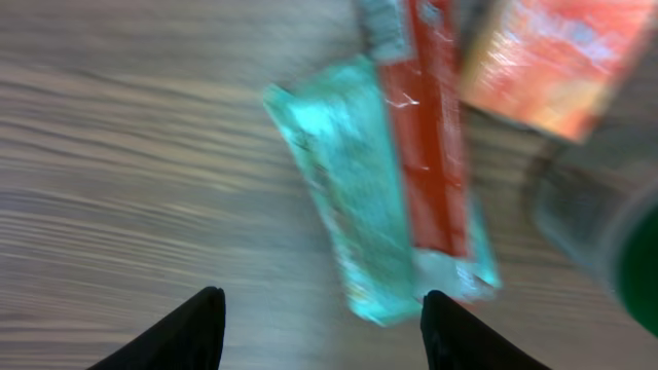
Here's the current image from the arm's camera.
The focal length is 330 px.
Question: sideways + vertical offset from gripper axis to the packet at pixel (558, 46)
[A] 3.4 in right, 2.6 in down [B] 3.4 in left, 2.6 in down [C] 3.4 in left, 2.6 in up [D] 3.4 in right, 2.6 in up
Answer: [D] 3.4 in right, 2.6 in up

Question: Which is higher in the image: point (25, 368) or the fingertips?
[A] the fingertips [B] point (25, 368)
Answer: [A] the fingertips

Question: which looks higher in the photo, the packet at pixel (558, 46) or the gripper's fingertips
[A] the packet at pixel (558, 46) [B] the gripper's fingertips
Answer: [A] the packet at pixel (558, 46)

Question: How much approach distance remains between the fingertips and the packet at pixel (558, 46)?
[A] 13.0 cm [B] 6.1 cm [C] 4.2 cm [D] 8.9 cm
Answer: [B] 6.1 cm

